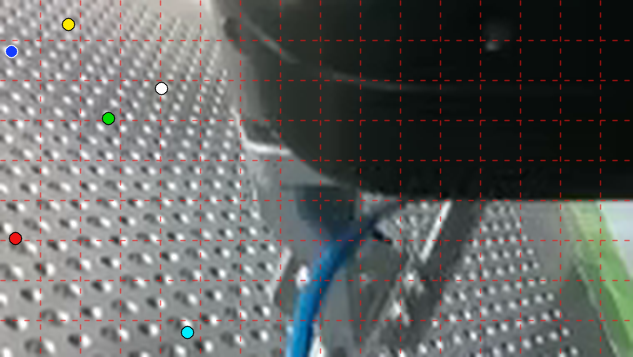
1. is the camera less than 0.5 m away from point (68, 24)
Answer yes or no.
no
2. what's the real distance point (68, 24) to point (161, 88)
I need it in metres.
0.080 m
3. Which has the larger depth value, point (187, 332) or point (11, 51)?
point (11, 51)
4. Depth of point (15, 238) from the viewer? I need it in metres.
0.398 m
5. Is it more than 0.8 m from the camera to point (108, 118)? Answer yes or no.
no
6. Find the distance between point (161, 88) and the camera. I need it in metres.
0.619 m
